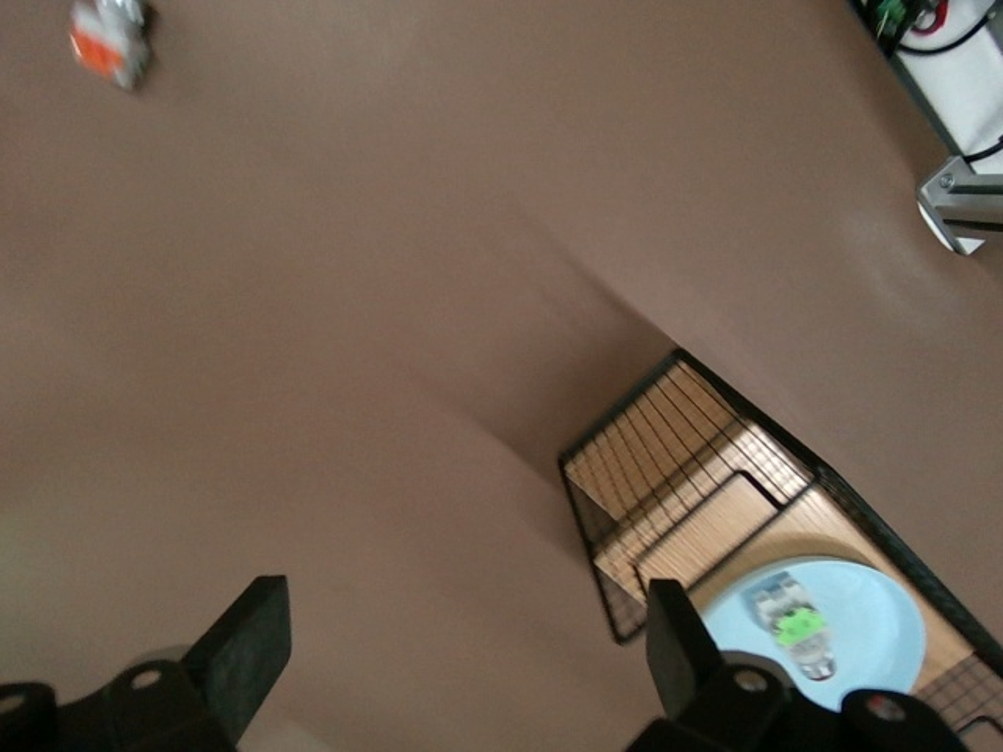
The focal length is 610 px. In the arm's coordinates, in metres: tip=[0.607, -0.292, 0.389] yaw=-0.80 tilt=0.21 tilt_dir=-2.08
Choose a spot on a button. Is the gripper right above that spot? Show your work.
Button: at (792, 624)
Spot straight below the gripper: (467, 327)
Error right in the image ≈ 0.227 m
Error up in the image ≈ -0.188 m
Image right, in the arm's axes = (cos(yaw), sin(yaw)) = (cos(-0.80), sin(-0.80)) = (0.697, -0.717)
Image up, in the arm's axes = (-sin(yaw), cos(yaw)) = (0.717, 0.697)
Move = error right × image right + error up × image up = 0.227 × (0.697, -0.717) + (-0.188) × (0.717, 0.697) = (0.023, -0.294) m
Goal = tip + move = (0.607, -0.292) + (0.023, -0.294) = (0.630, -0.586) m
Length of the move = √(0.023² + (-0.294)²) = 0.295 m
Lined up (within 0.02 m)? 0.295 ≥ 0.02, so no
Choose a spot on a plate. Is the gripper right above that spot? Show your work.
Plate: at (872, 621)
Spot straight below the gripper: (467, 327)
Error right in the image ≈ 0.296 m
Error up in the image ≈ -0.200 m
Image right, in the arm's axes = (cos(yaw), sin(yaw)) = (cos(-0.80), sin(-0.80)) = (0.697, -0.717)
Image up, in the arm's axes = (-sin(yaw), cos(yaw)) = (0.717, 0.697)
Move = error right × image right + error up × image up = 0.296 × (0.697, -0.717) + (-0.200) × (0.717, 0.697) = (0.063, -0.352) m
Goal = tip + move = (0.607, -0.292) + (0.063, -0.352) = (0.670, -0.644) m
Length of the move = √(0.063² + (-0.352)²) = 0.358 m
Lined up (within 0.02 m)? 0.358 ≥ 0.02, so no
